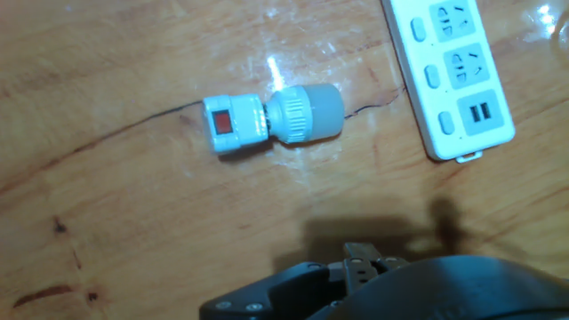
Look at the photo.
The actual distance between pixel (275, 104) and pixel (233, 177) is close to 9.3 cm.
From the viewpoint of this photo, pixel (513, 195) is 38.0 cm away.
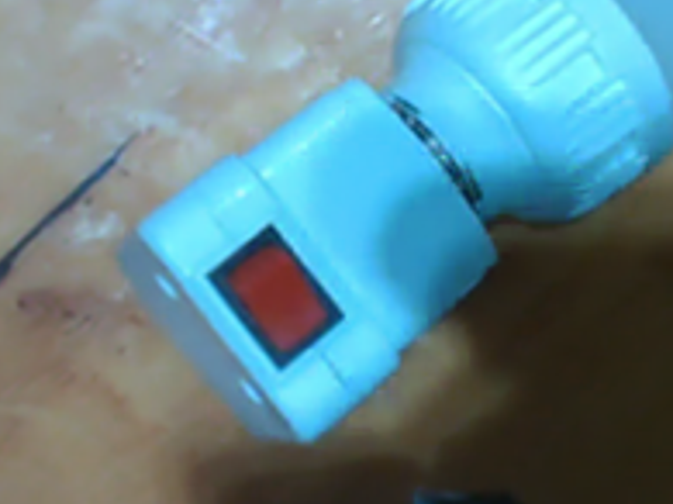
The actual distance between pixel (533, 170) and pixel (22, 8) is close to 10.9 cm.
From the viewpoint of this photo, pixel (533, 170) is 26.3 cm away.
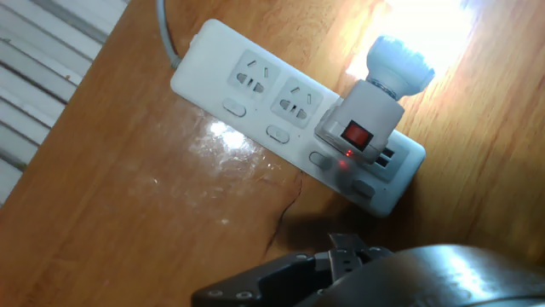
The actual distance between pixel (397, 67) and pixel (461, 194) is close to 16.1 cm.
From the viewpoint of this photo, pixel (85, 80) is 36.0 cm away.
